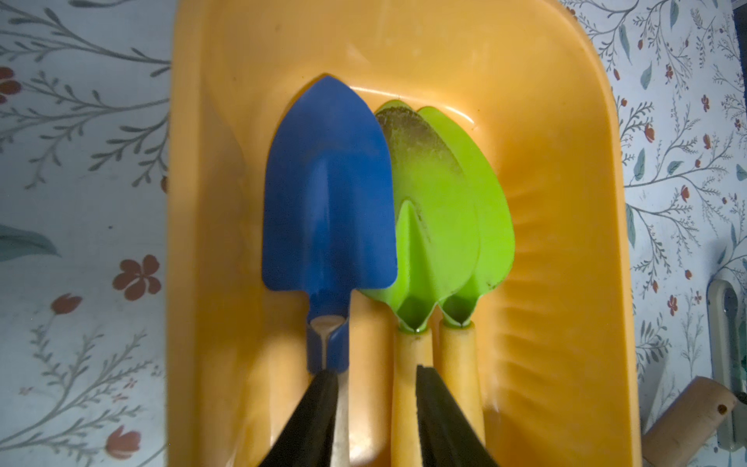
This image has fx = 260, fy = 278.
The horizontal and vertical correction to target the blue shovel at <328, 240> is 19 millimetres to the left and 33 millimetres up.
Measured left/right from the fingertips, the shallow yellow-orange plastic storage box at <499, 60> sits 62 millimetres to the right.
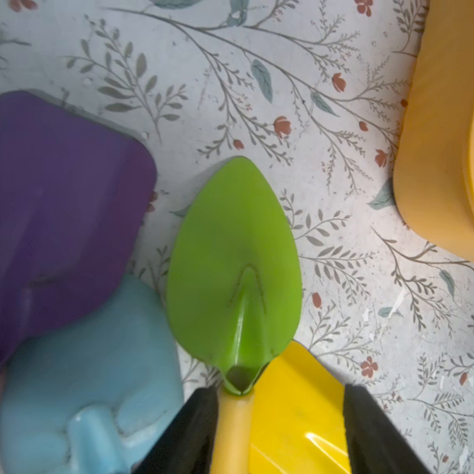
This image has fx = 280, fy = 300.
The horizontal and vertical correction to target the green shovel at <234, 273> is 20 millimetres to the left and 17 millimetres up.
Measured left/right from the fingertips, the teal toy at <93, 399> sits 76 millimetres to the left.
